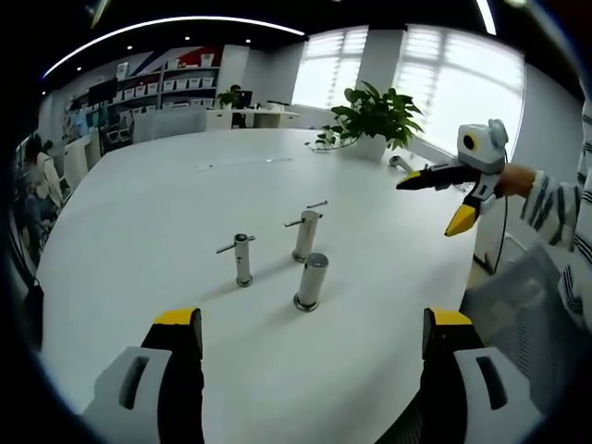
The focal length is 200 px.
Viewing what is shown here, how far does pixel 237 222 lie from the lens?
11.32 inches

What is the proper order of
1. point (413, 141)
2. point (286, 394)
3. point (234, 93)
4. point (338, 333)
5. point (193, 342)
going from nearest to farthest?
1. point (193, 342)
2. point (286, 394)
3. point (338, 333)
4. point (413, 141)
5. point (234, 93)

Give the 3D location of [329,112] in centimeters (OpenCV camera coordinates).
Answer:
(36.7, -194.8, 294.3)

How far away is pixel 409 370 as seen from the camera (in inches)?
5.50

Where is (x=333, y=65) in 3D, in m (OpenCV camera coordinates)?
(0.440, -2.818, 2.558)

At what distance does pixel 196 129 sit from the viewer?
2.760 feet

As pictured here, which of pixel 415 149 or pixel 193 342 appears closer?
pixel 193 342

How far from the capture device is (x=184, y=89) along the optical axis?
2.982 meters

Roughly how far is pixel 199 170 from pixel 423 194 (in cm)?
69.5

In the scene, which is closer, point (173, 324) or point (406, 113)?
point (173, 324)

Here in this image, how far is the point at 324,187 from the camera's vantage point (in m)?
0.455

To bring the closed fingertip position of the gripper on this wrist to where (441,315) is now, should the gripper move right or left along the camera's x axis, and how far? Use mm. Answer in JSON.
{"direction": "right", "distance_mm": 74}

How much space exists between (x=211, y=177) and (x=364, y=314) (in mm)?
414

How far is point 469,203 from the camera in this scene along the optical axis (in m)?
0.177

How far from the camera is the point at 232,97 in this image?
96.91 inches

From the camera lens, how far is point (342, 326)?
0.181 meters

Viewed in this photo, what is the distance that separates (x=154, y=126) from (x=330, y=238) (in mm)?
1056

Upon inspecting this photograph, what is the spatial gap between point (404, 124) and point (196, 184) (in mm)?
765

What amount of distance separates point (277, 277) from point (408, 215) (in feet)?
1.147

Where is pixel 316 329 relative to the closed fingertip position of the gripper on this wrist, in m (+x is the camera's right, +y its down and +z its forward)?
(0.005, 0.043, 0.059)

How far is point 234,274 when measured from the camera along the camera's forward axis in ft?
0.689

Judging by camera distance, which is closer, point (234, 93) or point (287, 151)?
point (287, 151)

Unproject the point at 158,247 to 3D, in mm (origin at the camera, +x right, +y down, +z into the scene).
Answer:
(-204, 29, 209)

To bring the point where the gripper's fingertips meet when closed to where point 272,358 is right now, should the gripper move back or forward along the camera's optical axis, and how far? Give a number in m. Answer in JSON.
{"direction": "forward", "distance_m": 0.026}

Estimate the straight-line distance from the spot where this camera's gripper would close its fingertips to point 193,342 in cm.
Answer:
7.4

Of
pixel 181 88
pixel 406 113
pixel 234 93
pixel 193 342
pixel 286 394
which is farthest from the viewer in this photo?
pixel 181 88

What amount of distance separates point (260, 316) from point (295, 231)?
5.85 inches
